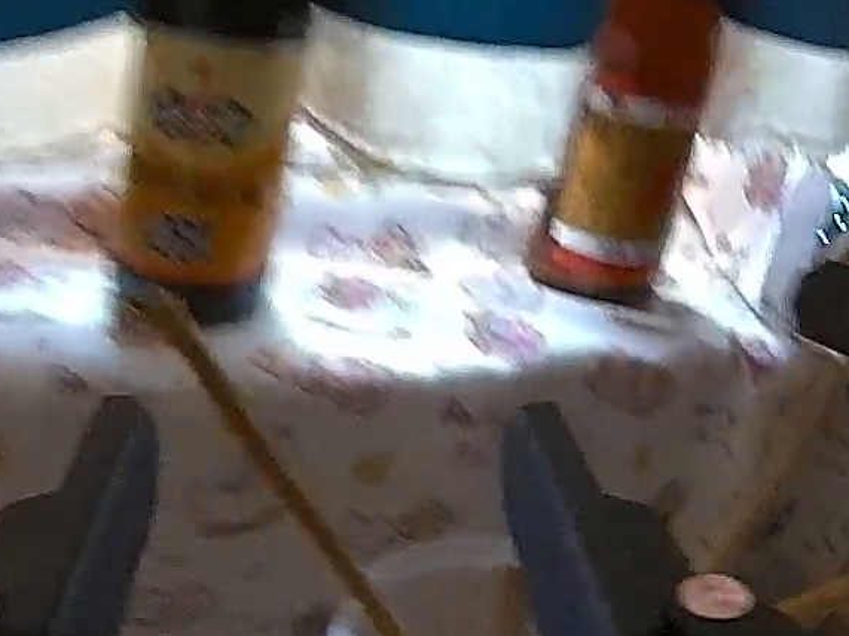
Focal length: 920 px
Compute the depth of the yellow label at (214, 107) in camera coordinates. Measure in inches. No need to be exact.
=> ~11 inches
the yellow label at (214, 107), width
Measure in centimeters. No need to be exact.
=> ~5 centimeters
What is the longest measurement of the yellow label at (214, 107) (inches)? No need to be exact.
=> ~3 inches
